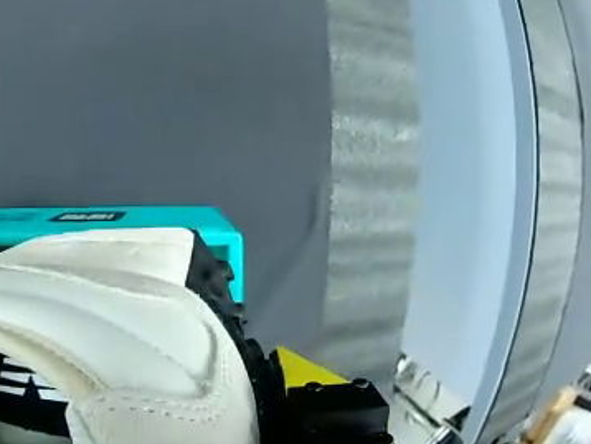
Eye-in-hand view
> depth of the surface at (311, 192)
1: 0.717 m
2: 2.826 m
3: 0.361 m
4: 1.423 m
3
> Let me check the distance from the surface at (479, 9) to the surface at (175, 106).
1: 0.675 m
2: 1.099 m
1
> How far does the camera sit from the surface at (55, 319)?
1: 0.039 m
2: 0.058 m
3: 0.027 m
2
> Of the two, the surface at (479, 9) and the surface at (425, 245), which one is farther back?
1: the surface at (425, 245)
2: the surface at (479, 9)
1
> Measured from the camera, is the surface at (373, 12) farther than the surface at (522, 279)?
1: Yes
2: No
2
